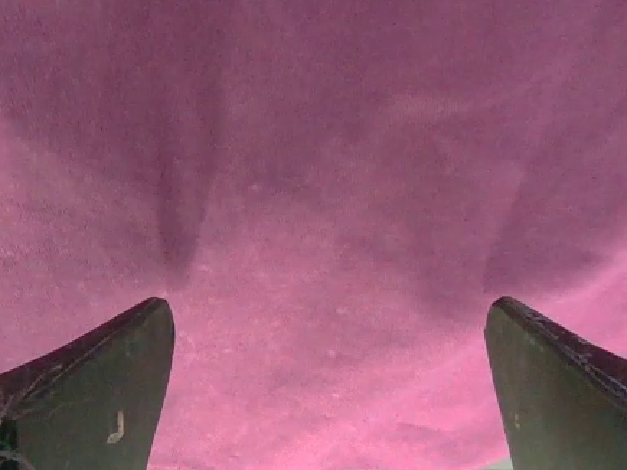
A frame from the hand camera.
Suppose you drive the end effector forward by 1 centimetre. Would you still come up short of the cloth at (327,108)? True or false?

true

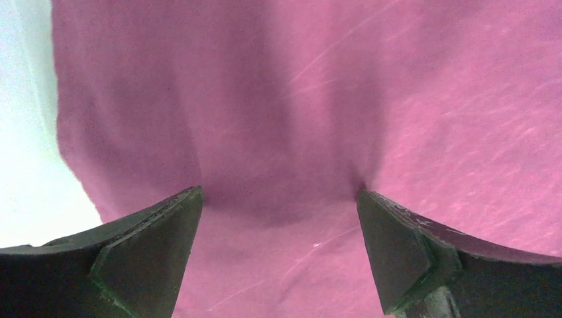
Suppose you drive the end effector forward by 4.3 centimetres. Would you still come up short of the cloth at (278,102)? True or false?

false

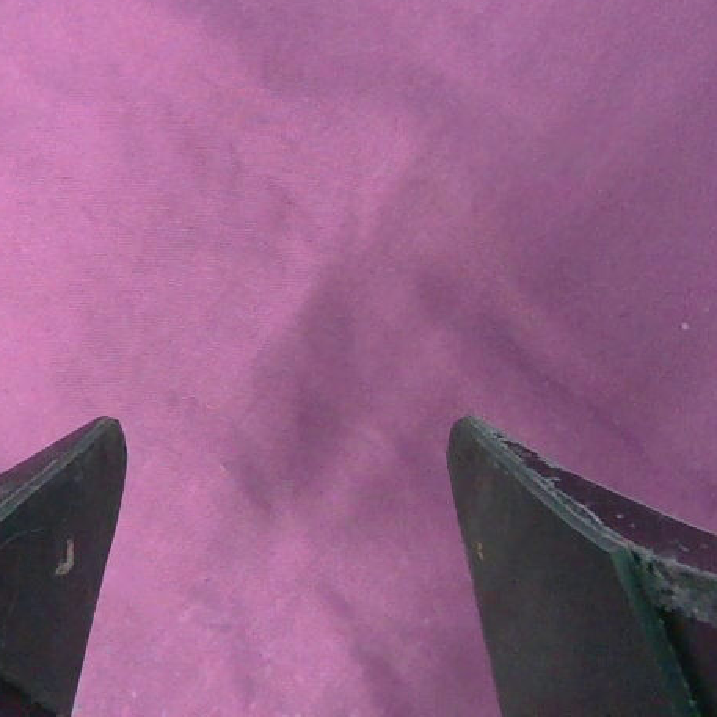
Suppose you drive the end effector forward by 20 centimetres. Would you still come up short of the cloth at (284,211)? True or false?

false

